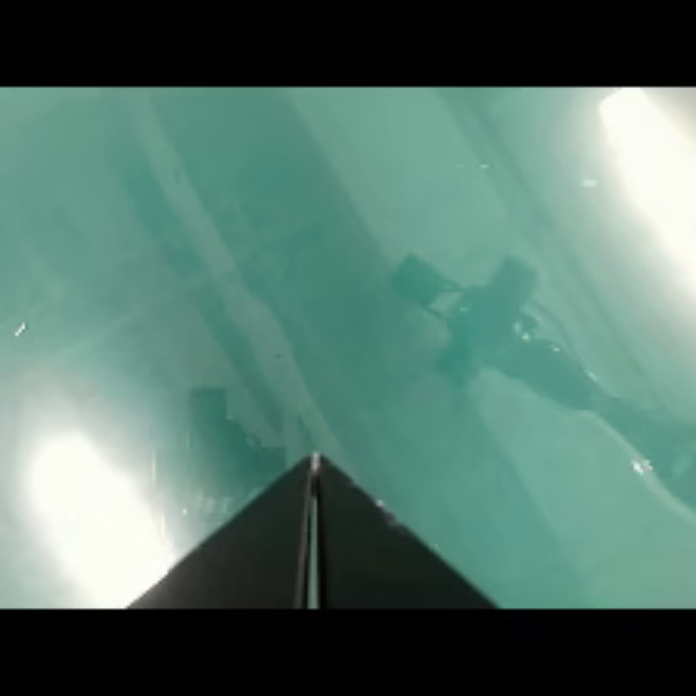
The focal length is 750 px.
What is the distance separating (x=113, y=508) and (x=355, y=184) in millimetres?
237

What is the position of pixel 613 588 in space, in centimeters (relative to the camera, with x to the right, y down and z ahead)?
(16.7, 13.2, 43.1)

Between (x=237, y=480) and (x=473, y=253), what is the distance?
195 mm

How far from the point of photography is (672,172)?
0.469 meters

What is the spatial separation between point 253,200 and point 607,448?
0.257 metres

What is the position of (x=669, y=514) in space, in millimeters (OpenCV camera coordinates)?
(203, 91, 439)

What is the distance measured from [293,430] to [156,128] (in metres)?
0.199

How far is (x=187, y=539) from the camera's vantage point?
16.69 inches

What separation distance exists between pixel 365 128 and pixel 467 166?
0.219ft

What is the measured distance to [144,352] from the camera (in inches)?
17.11

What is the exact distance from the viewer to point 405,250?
448mm

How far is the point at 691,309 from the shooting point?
1.500ft

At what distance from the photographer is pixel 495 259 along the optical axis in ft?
1.481

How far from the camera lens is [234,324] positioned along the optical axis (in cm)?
43.8

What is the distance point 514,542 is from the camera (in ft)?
1.416

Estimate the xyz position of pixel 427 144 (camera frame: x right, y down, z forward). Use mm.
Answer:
(63, -132, 457)

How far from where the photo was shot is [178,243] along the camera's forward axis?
44.3 centimetres

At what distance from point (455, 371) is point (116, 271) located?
8.18 inches
